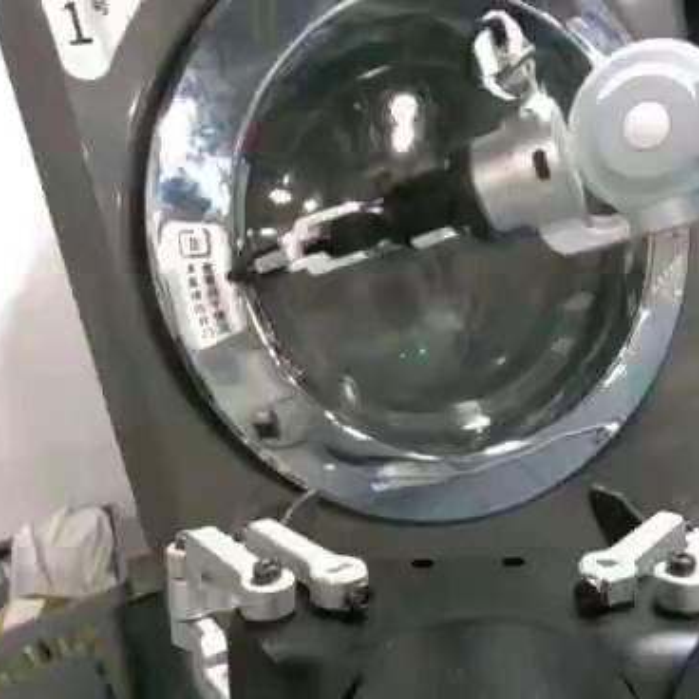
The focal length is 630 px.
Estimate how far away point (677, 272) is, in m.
0.69
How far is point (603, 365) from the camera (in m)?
0.67
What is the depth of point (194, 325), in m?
0.52
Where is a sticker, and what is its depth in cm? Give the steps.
Location: (194, 244)
Edge pixels: (187, 222), (215, 344)
Size in pixels = sqrt((215 - 187)^2 + (344 - 222)^2) = 125 px
Physical size ≈ 10.3 cm
Depth = focal length * physical size / size in pixels = 630 * 10.3 / 125 = 51.9 cm
